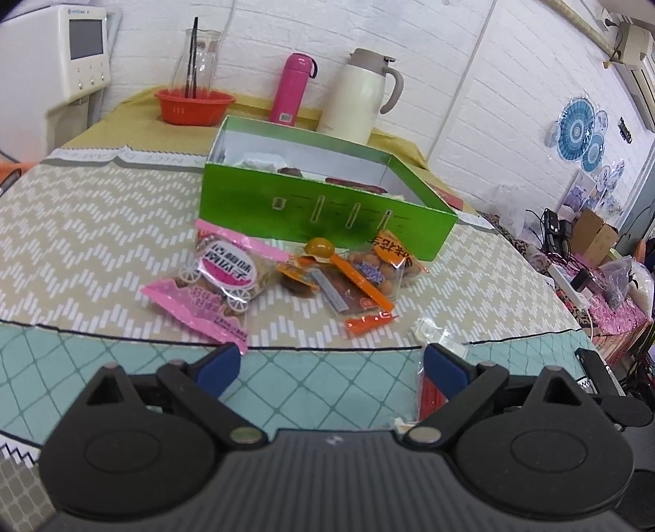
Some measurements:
Input: how far is point (427, 370) from point (543, 115) in real life
Measure in mm. Roughly is fine. Reply in plain English.
Output: The Euclidean distance from point (543, 115) to point (427, 370) measures 1215 millimetres.
Input: For this image, determine the depth of point (543, 115). Measure in mm. Roughly is fine. Reply in plain English.
Output: Point (543, 115) sits 850 millimetres from the camera.
Input: Would point (230, 89) be farther from the viewpoint than point (575, 412)? Return a boolean.
Output: True
